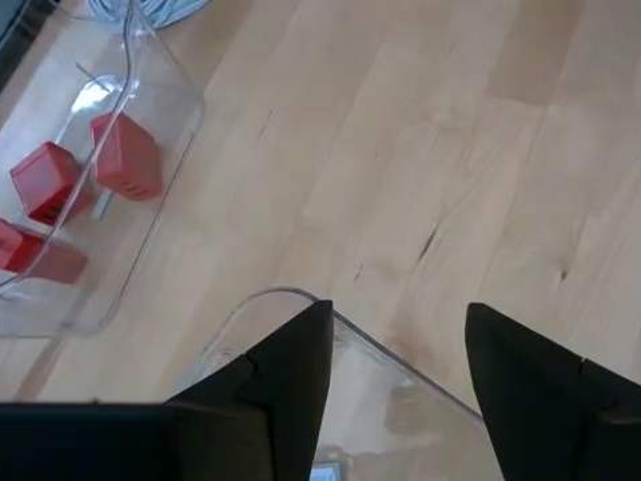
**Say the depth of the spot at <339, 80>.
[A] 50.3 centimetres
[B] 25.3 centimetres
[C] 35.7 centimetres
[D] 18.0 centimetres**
[C]

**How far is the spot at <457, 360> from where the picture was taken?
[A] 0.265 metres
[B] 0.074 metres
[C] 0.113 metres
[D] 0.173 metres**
[A]

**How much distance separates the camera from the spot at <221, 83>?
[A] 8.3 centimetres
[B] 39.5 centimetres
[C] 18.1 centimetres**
[B]

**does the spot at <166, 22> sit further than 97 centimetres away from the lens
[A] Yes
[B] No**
[B]

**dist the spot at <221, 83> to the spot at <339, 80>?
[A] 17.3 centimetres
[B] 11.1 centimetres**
[B]

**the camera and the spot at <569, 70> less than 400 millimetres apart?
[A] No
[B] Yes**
[B]

